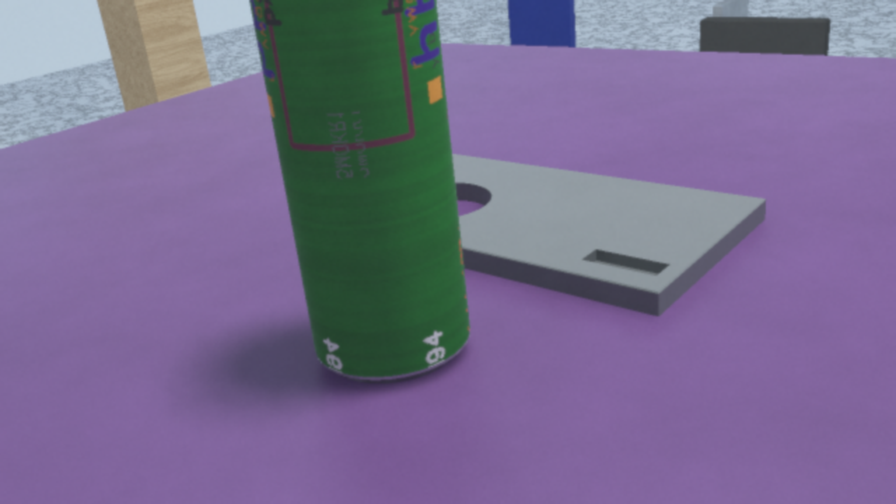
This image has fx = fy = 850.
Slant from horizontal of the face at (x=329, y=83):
90°
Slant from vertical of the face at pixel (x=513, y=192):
90°
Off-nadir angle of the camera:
66°
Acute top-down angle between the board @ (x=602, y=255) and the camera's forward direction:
48°
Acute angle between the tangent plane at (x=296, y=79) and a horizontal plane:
90°
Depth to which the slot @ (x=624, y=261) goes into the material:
5 mm
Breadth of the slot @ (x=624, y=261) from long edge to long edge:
11 mm
